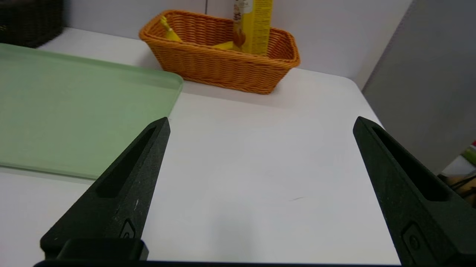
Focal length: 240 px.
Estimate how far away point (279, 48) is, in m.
0.553
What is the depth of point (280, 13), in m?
0.541
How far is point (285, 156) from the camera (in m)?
0.366
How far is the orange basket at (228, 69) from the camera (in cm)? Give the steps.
Real span ≈ 26.7 cm
Edges: (139, 36), (294, 66)
Apparent span = √((294 - 139)² + (66 - 36)²) = 158 px
Depth = focal length · real span / apparent span = 240 · 26.7 / 158 = 40.6 cm
